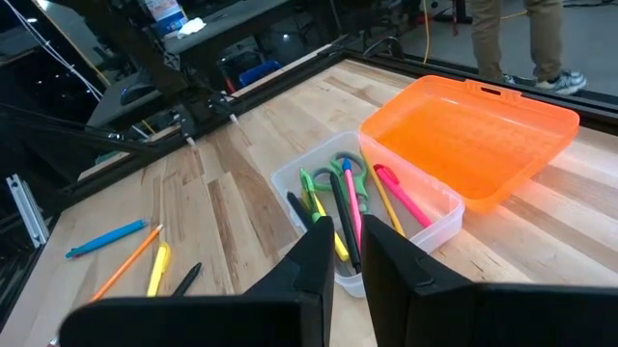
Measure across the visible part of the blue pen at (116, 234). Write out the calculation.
Physical size ≈ 14.0 cm
Endpoints: (66, 257), (147, 221)
Apparent size = √((147 − 66)² + (257 − 221)²) = 89 px
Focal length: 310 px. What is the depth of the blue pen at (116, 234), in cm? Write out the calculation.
Distance = focal length × physical size / apparent size = 310 × 14.0 / 89 = 48.8 cm
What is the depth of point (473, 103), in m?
0.384
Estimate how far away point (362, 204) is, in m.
0.346
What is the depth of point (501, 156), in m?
0.322
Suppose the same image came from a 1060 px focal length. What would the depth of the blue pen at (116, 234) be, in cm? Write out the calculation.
Distance = focal length × physical size / apparent size = 1060 × 14.0 / 89 = 166.7 cm
